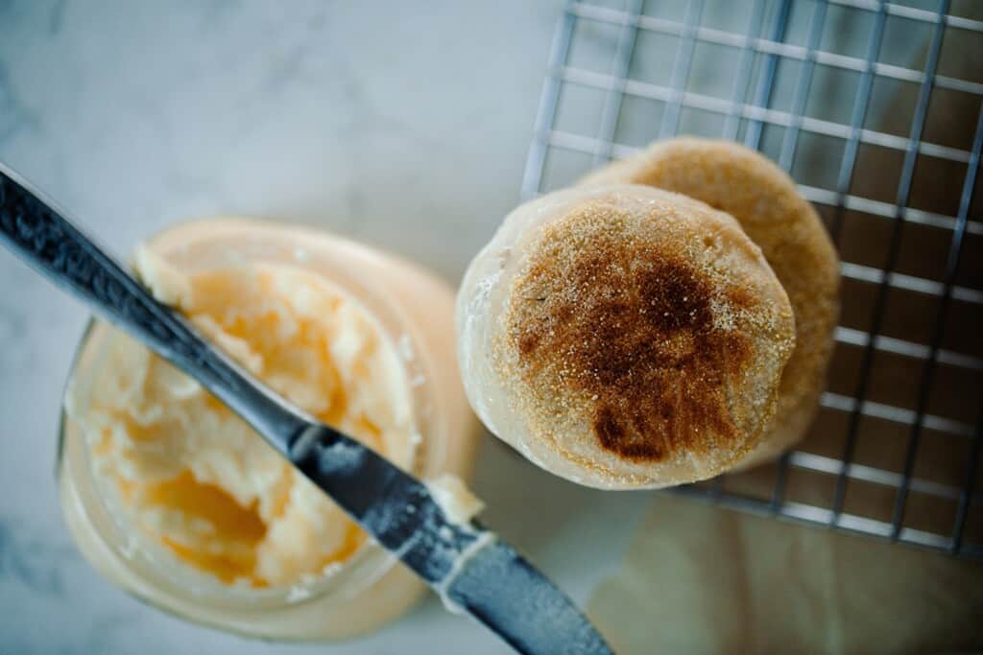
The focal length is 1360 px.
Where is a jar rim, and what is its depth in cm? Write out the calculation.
Pixel: (369, 549)
Endpoints: (201, 600), (363, 246)
Size in pixels = sqrt((363 - 201)^2 + (600 - 246)^2) = 389 px
Actual size: about 9.0 cm
Depth = focal length * actual size / size in pixels = 1360 * 9.0 / 389 = 31.5 cm
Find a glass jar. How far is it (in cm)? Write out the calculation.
Pixel: (432, 456)
Endpoints: (196, 621), (387, 256)
Size in pixels = sqrt((387 - 196)^2 + (621 - 256)^2) = 412 px
Actual size: about 9.6 cm
Depth = focal length * actual size / size in pixels = 1360 * 9.6 / 412 = 31.7 cm
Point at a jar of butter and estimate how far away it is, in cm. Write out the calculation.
Pixel: (220, 472)
Endpoints: (158, 607), (368, 247)
Size in pixels = sqrt((368 - 158)^2 + (607 - 247)^2) = 417 px
Actual size: about 9.8 cm
Depth = focal length * actual size / size in pixels = 1360 * 9.8 / 417 = 32.0 cm
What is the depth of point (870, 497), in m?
0.346
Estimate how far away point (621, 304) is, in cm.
26.1
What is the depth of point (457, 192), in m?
0.356
